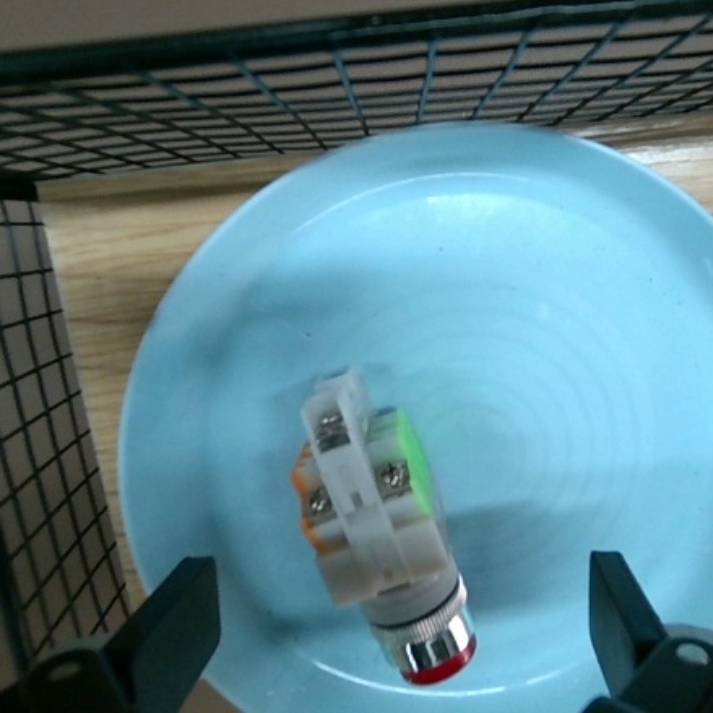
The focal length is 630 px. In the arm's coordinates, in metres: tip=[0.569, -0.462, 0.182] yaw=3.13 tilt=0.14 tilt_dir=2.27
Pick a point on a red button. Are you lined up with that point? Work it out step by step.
Red button: at (384, 527)
Going straight down, the gripper lands at: (407, 568)
Gap right in the picture ≈ -0.006 m
Gap up in the picture ≈ 0.016 m
Picture right, in the arm's axes = (cos(yaw), sin(yaw)) = (cos(3.13), sin(3.13)) = (-1.000, 0.012)
Picture up, in the arm's axes = (-sin(yaw), cos(yaw)) = (-0.012, -1.000)
Move = gap right * picture right + gap up * picture up = -0.006 * (-1.000, 0.012) + 0.016 * (-0.012, -1.000) = (0.006, -0.016) m
Target = tip + move = (0.569, -0.462) + (0.006, -0.016) = (0.575, -0.478) m
Length of the move = sqrt(0.006^2 + (-0.016)^2) = 0.017 m
Lined up (within 0.02 m)? 0.017 < 0.02, so yes
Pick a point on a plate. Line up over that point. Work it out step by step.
Plate: at (604, 340)
Going straight down, the gripper lands at: (407, 568)
Gap right in the picture ≈ 0.060 m
Gap up in the picture ≈ 0.053 m
Picture right, in the arm's axes = (cos(yaw), sin(yaw)) = (cos(3.13), sin(3.13)) = (-1.000, 0.012)
Picture up, in the arm's axes = (-sin(yaw), cos(yaw)) = (-0.012, -1.000)
Move = gap right * picture right + gap up * picture up = 0.060 * (-1.000, 0.012) + 0.053 * (-0.012, -1.000) = (-0.061, -0.052) m
Target = tip + move = (0.569, -0.462) + (-0.061, -0.052) = (0.508, -0.514) m
Length of the move = sqrt((-0.061)^2 + (-0.052)^2) = 0.080 m
Lined up before moving (within 0.02 m)? 0.080 >= 0.02, so no
